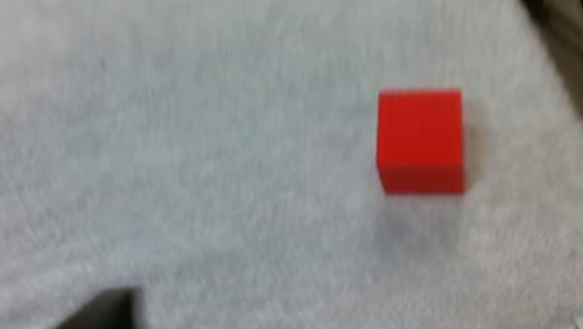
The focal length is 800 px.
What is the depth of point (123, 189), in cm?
34.3
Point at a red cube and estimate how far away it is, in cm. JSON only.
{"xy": [420, 139], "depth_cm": 30.1}
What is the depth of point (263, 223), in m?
0.327
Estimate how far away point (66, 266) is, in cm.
33.1
